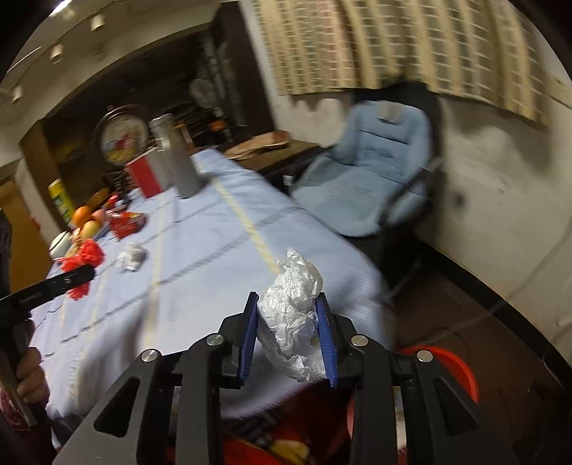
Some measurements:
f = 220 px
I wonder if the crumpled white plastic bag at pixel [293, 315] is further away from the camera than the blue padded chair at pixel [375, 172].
No
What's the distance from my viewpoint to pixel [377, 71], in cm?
57.2 cm, roughly.
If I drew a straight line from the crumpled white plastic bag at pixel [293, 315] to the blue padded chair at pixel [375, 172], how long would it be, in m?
It comes to 0.917 m.
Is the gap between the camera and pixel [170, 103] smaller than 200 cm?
No
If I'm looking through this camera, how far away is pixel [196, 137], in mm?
Close to 3800 mm.
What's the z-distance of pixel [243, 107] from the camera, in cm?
Estimated at 159.9 cm.
